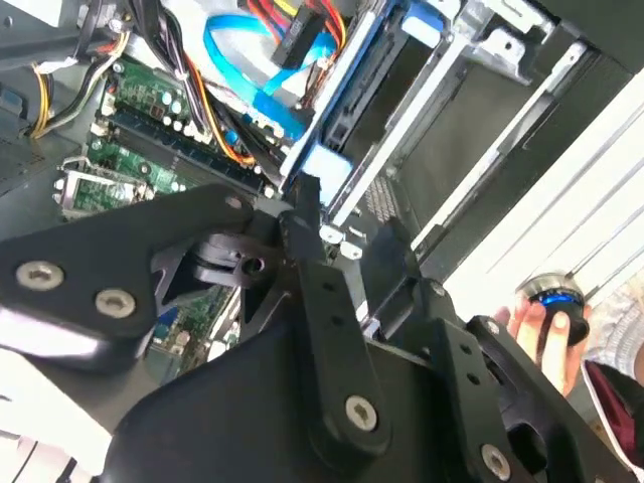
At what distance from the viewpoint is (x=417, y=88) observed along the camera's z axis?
0.187 metres

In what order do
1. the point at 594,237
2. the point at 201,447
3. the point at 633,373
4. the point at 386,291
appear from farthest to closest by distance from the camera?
the point at 633,373 → the point at 594,237 → the point at 386,291 → the point at 201,447

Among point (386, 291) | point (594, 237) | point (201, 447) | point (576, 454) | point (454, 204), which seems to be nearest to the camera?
point (201, 447)

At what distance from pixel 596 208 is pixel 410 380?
0.401 m

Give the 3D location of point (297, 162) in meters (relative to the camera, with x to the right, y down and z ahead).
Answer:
(-0.012, -0.041, 0.213)

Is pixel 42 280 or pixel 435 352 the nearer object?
pixel 42 280

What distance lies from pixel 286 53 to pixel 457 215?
11.2 cm

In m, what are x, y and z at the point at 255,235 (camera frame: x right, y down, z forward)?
(-0.017, -0.001, 0.108)

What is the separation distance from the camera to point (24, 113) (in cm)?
34.3

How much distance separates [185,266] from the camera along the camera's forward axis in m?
0.099

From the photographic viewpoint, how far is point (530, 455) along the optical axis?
0.092m

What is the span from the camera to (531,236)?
407mm

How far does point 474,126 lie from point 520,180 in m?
0.085

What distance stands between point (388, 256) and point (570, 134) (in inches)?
4.18

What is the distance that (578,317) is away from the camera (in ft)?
1.315

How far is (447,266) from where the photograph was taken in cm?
21.2

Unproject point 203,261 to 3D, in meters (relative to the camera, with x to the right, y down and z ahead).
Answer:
(-0.030, 0.005, 0.102)

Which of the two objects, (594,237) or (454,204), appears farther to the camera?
(594,237)

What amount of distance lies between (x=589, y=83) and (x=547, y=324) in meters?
0.308

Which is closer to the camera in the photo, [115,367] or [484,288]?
[115,367]

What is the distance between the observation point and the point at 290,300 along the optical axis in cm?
8.9

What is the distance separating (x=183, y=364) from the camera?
1.409 ft
